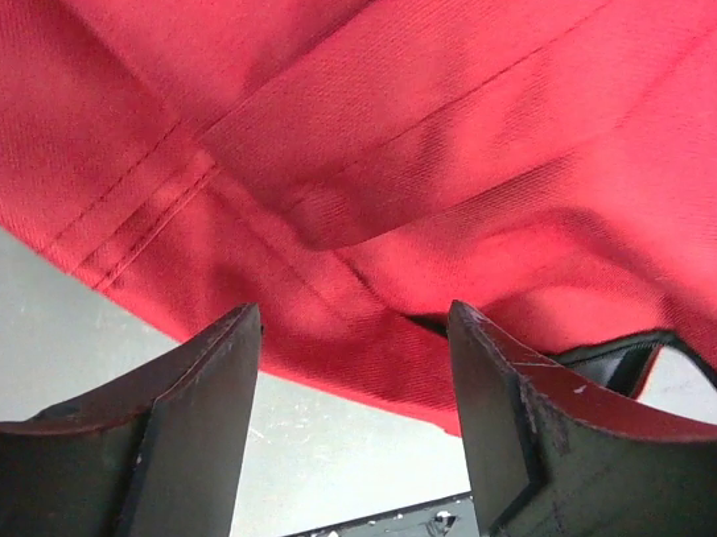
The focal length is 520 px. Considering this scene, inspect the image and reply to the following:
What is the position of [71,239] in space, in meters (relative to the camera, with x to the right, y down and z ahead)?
(-0.084, -0.009, 0.149)

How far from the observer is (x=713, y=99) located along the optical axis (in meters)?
0.139

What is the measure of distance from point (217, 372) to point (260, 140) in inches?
2.24

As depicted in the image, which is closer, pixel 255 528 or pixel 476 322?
pixel 476 322

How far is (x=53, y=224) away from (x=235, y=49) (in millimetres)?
76

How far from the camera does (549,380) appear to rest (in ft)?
0.295

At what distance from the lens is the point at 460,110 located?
0.394ft

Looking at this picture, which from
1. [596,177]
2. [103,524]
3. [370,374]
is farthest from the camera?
[370,374]

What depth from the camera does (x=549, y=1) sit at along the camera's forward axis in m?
0.108

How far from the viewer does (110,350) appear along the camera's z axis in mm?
190

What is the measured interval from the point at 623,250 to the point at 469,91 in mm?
75

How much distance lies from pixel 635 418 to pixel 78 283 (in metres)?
0.174

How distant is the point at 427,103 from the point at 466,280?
7.9 centimetres

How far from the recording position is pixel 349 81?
11.6cm

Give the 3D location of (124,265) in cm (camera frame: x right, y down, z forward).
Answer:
(-7.2, -0.1, 15.6)

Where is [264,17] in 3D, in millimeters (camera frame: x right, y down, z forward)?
(-21, -57, 114)

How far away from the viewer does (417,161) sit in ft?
0.419

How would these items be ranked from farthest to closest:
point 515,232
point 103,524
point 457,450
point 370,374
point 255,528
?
point 457,450 > point 255,528 > point 370,374 > point 515,232 > point 103,524

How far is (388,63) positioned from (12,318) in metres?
0.152

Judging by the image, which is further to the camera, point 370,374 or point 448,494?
point 448,494

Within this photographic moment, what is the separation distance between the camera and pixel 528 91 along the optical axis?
0.119m

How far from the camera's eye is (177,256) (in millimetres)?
164

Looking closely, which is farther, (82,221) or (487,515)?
(82,221)
